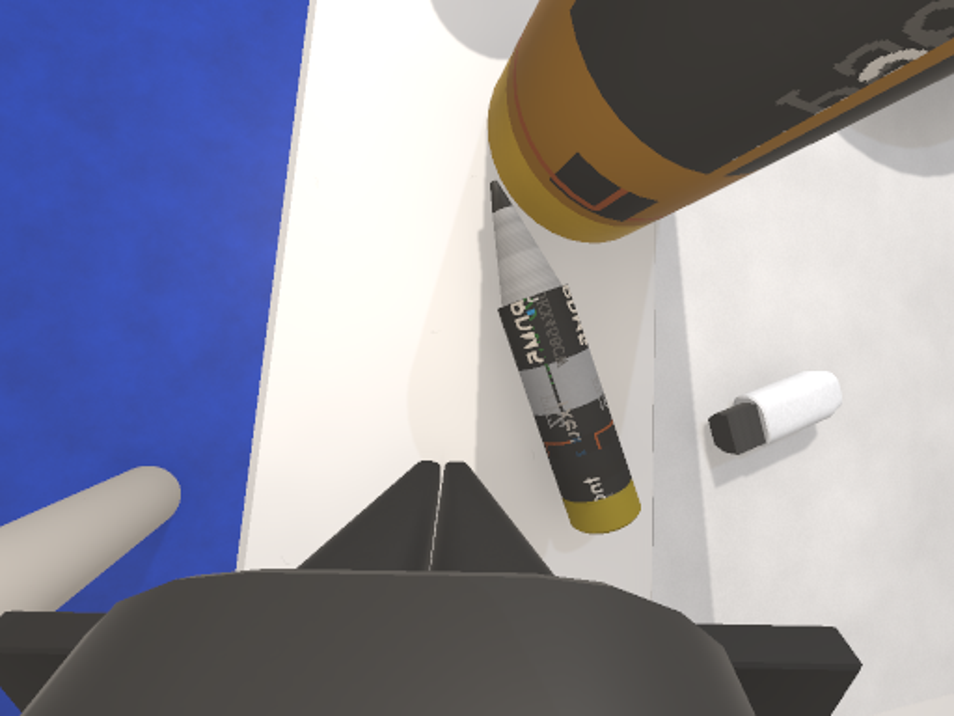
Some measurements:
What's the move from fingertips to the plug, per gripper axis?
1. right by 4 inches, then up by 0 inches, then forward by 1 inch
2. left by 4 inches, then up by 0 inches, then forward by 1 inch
1. right by 4 inches, then up by 0 inches, then forward by 1 inch
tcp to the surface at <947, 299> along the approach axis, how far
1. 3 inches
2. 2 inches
1. 3 inches
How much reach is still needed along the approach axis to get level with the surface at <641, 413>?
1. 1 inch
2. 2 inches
1. 1 inch
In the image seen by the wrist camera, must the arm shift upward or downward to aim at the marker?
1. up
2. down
1. up
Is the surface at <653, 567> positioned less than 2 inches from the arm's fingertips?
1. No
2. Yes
1. No
